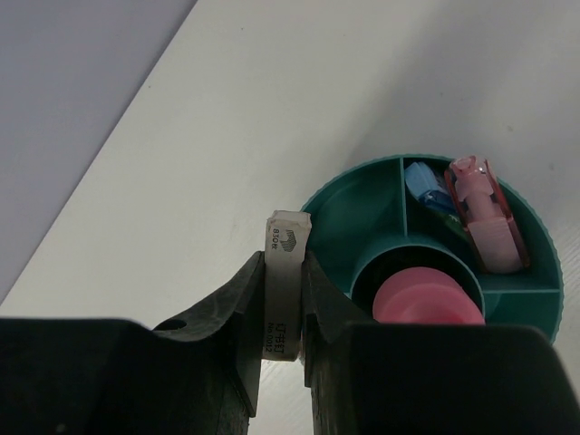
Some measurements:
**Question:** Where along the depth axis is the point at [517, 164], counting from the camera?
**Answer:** 0.261 meters

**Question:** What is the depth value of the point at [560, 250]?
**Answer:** 0.258 meters

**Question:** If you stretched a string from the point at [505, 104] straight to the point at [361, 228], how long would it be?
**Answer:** 0.151 meters

